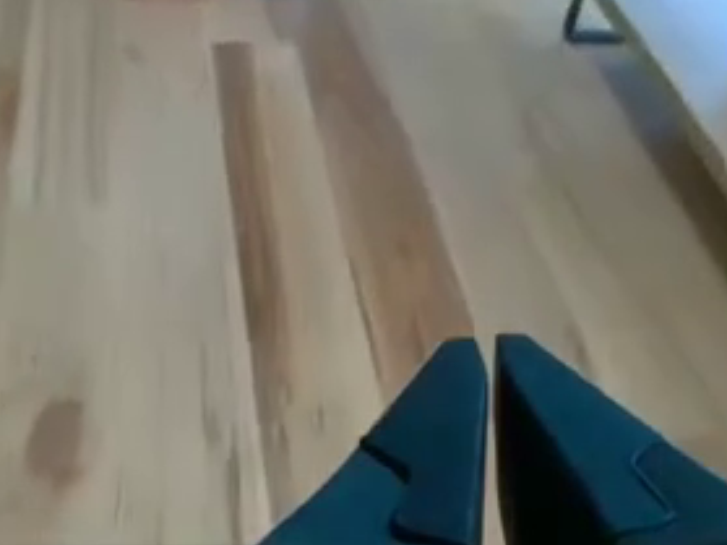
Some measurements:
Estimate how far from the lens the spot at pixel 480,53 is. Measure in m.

Approximately 0.47 m.

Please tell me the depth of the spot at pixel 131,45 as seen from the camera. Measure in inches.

17 in from the camera.

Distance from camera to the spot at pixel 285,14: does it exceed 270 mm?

Yes

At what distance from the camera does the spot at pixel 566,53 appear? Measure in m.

I'd estimate 0.48 m.

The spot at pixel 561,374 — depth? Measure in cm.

Maybe 9 cm.

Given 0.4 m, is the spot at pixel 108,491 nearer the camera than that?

Yes

